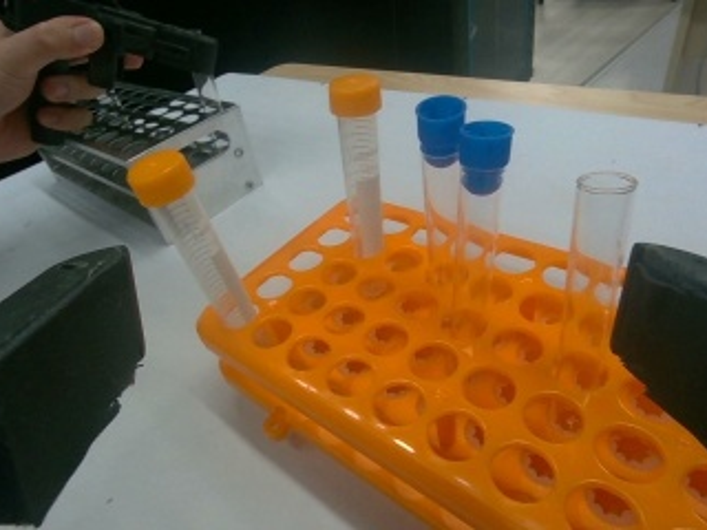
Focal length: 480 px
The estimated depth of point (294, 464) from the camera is 21.1 cm.
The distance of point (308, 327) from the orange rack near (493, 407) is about 8.0 cm.
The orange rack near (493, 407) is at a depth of 17.1 cm.
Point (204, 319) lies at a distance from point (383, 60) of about 143.8 cm.
